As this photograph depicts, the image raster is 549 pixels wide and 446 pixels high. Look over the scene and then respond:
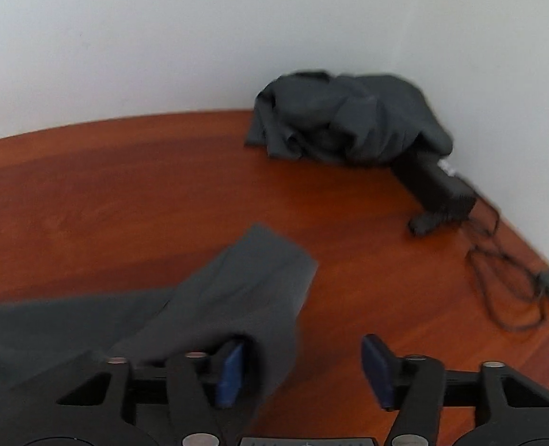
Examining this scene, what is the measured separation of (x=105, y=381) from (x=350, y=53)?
0.73 metres

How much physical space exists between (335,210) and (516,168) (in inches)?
14.79

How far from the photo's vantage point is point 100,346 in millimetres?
244

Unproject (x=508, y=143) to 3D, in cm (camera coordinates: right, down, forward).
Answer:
(42.5, -16.0, 53.7)

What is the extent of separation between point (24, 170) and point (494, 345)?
636mm

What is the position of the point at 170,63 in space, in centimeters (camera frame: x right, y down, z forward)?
(-17.6, -26.6, 52.7)

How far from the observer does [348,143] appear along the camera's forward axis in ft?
1.68

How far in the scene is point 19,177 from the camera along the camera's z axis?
38.0 cm

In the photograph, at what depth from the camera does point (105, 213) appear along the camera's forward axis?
36.4 cm

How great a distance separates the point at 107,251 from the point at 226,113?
1.284 ft

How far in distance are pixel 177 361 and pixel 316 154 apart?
18.60 inches

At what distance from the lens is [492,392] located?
2.59 inches

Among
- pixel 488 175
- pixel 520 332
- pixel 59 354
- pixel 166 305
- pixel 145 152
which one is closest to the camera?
pixel 59 354

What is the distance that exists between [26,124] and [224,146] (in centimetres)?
34.2

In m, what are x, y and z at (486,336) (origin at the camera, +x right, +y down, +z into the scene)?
(0.243, 0.128, 0.338)

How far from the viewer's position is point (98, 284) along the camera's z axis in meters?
0.29

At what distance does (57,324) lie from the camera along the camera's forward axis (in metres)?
0.25

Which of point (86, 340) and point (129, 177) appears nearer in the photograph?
point (86, 340)

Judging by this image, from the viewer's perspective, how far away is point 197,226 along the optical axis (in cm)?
38.1

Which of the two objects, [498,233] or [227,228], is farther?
[498,233]

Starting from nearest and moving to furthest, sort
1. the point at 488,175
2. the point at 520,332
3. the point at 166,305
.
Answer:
the point at 166,305
the point at 520,332
the point at 488,175

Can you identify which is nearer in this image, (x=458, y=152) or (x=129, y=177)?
(x=129, y=177)

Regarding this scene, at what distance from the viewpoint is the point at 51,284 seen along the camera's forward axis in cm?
27.6
